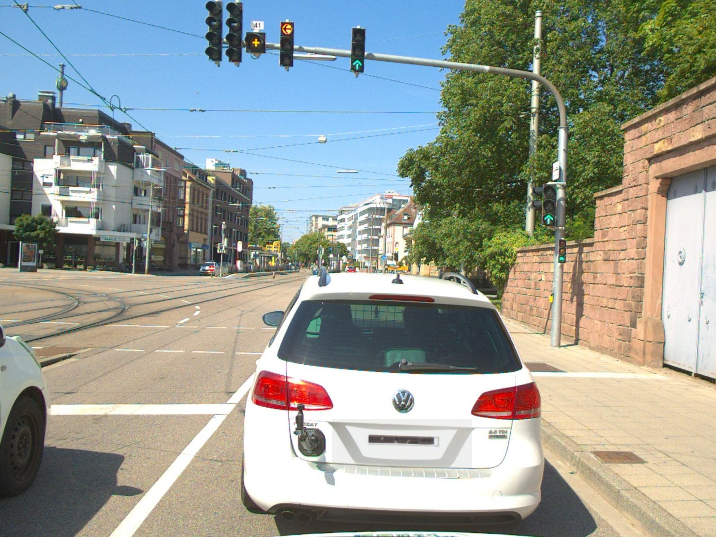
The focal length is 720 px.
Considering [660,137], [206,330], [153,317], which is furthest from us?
[153,317]

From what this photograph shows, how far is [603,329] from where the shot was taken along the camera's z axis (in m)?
13.6

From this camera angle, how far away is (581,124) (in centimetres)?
1974

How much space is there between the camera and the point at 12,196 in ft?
231

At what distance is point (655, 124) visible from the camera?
11442 millimetres

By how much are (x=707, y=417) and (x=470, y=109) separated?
21.7 metres

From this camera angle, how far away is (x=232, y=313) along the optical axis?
845 inches

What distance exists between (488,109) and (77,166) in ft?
179

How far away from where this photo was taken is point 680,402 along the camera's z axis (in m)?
7.96

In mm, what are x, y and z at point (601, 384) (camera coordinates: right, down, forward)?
(3151, 1429, 9284)

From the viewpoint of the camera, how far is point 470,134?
2352cm

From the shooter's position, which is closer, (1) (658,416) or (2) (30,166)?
(1) (658,416)

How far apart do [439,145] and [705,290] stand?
16.5m

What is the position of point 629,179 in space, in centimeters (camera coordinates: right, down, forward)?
(471, -147, 1245)

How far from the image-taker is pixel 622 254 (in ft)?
41.4

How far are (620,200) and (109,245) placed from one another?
66389 mm

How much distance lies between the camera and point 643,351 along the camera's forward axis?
1157 cm

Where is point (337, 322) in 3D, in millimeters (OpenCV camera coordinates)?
(-105, 266, 3725)

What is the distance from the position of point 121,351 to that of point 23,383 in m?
7.74

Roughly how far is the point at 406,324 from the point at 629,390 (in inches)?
239

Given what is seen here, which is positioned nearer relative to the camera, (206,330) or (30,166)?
(206,330)

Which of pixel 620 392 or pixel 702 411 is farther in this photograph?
pixel 620 392

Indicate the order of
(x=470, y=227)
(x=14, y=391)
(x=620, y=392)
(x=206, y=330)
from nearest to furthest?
(x=14, y=391) → (x=620, y=392) → (x=206, y=330) → (x=470, y=227)
